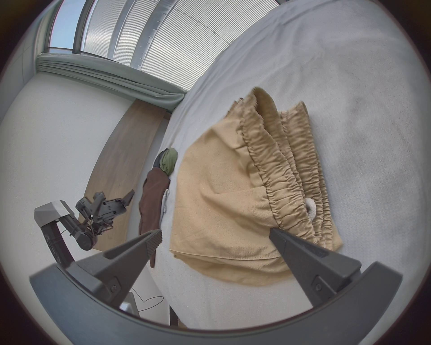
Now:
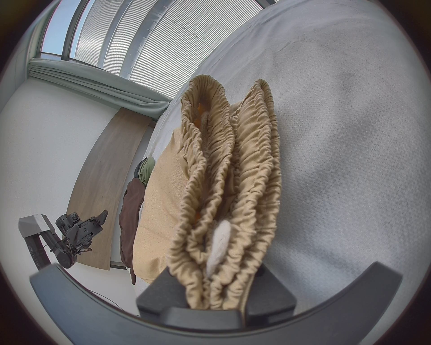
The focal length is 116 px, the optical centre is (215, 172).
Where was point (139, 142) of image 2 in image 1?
[154, 133]
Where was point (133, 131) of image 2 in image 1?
[148, 123]
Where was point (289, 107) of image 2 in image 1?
[313, 119]
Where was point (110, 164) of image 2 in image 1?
[126, 154]
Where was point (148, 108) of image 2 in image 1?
[163, 100]
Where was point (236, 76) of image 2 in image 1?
[265, 80]
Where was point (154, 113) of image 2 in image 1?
[169, 105]
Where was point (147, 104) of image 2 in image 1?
[162, 96]
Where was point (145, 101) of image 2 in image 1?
[160, 93]
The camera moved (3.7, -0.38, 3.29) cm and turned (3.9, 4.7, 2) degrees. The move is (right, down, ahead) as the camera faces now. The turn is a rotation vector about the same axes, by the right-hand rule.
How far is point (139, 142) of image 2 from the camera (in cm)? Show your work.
Match in image 1: (154, 133)
Lens distortion: too large to triangulate
Estimated depth ≈ 100.5 cm
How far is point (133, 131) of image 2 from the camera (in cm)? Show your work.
Match in image 1: (148, 123)
Lens distortion: too large to triangulate
Estimated depth ≈ 99.7 cm
